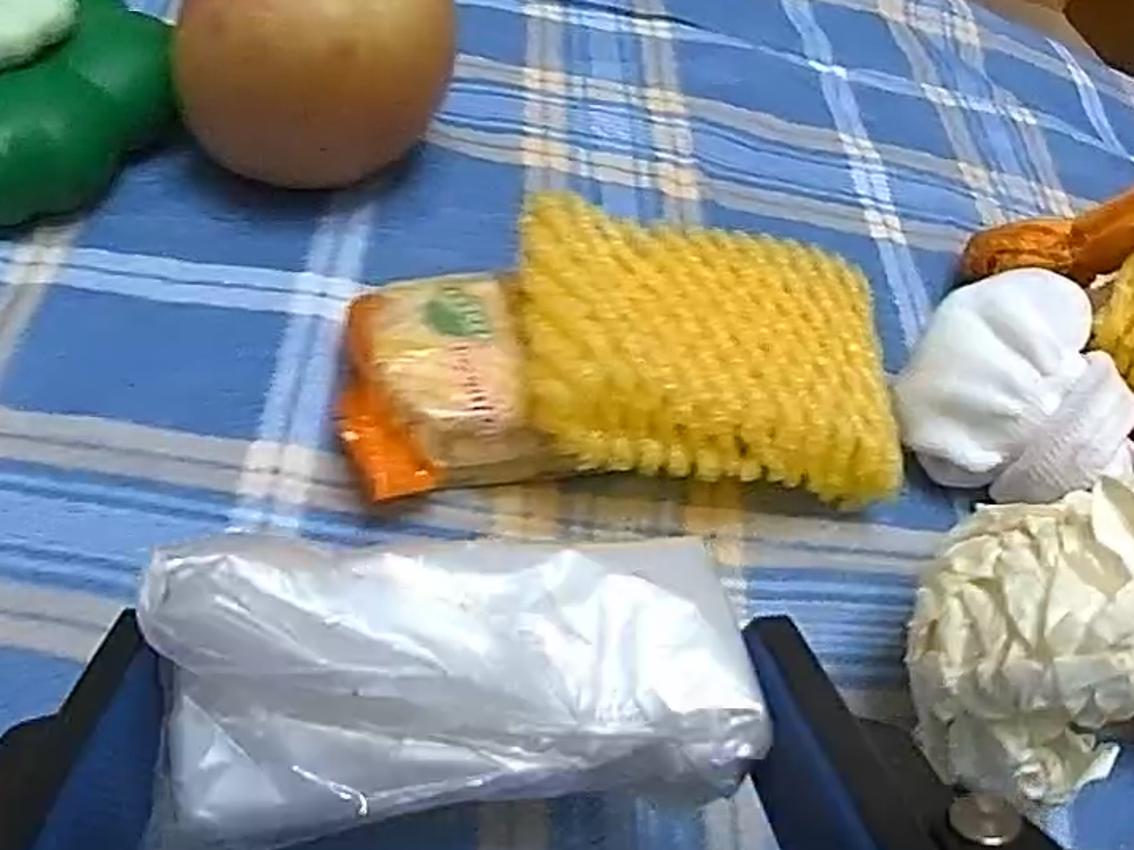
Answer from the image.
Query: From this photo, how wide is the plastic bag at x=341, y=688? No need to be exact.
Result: 3 centimetres.
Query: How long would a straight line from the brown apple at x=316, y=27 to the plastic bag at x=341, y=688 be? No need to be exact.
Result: 14 centimetres.
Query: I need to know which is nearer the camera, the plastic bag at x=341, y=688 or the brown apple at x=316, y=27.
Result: The plastic bag.
